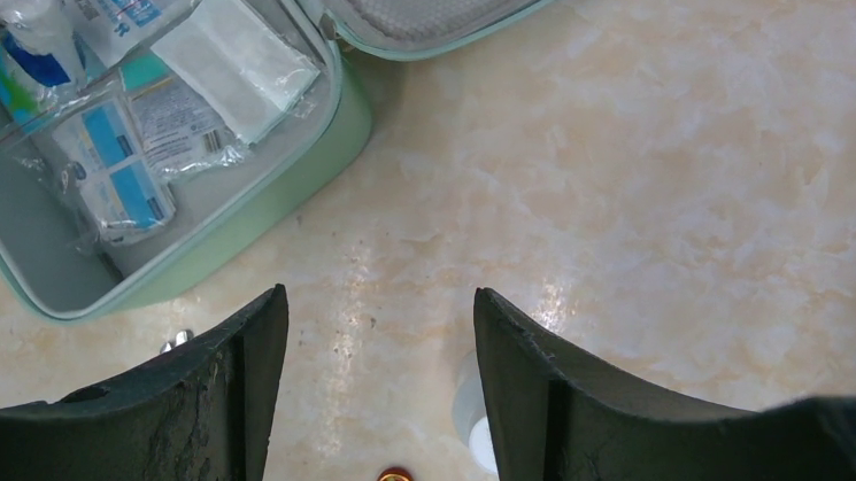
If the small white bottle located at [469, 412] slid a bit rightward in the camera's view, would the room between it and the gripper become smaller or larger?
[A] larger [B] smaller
[A]
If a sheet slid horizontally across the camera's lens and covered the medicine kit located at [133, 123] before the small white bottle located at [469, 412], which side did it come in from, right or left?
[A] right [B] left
[B]
